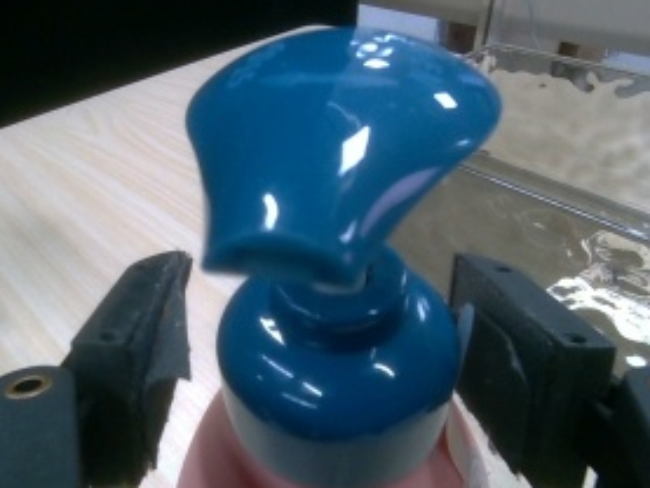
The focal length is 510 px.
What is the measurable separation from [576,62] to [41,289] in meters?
0.337

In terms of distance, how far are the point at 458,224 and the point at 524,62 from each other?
163mm

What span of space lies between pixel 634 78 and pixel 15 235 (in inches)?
14.98

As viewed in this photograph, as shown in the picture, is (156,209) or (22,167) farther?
(22,167)

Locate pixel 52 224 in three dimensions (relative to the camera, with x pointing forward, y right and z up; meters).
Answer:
(0.321, -0.181, 0.014)

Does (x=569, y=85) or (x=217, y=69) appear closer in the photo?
(x=569, y=85)

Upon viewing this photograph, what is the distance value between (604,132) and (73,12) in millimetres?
979

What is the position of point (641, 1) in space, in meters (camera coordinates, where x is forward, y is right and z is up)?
(1.423, 0.814, 0.630)

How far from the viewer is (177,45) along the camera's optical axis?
120.8 centimetres

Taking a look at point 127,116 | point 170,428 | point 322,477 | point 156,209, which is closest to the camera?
point 322,477

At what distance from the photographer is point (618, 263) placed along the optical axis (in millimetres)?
190

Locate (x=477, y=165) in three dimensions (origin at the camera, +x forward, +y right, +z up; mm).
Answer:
(371, 105, 55)

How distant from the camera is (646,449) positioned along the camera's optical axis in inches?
2.37

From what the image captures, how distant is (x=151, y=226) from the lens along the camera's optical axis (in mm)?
318

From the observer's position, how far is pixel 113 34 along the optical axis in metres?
1.039

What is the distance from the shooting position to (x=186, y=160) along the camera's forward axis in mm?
385

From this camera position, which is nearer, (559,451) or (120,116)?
(559,451)

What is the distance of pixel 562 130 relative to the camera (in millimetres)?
339

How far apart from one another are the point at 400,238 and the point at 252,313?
201 mm

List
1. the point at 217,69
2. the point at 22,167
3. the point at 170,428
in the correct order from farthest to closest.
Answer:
the point at 217,69, the point at 22,167, the point at 170,428

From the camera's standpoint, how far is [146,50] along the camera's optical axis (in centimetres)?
113.5

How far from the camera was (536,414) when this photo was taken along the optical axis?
2.87 inches
